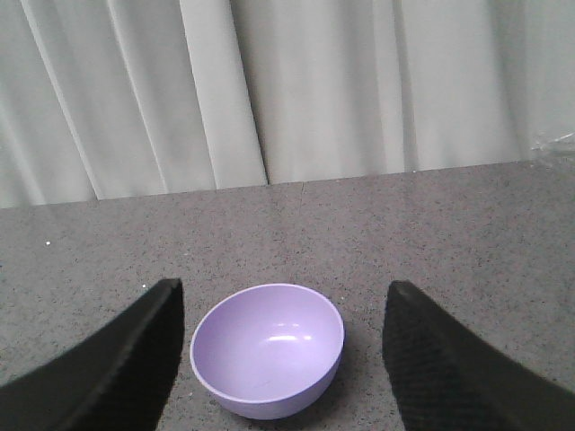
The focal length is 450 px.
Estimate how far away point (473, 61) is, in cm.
66.2
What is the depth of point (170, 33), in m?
0.693
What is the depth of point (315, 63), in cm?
69.5
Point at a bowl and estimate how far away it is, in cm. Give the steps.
Position in the image: (266, 347)
Edges: (217, 400), (322, 295)
Apparent size = √((322 - 217)² + (400 - 295)²) = 148 px
True size ≈ 13.1 cm
Depth = focal length × true size / apparent size = 450 × 13.1 / 148 = 39.8 cm
